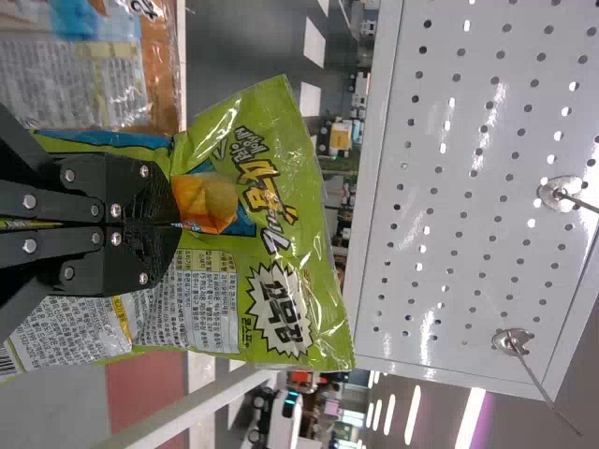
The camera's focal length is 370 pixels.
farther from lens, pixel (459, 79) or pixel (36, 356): pixel (459, 79)
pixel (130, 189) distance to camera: 0.138 m
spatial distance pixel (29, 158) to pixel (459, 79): 0.246 m
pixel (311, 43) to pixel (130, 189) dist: 5.944 m
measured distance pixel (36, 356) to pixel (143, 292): 0.063 m
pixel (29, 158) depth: 0.096 m
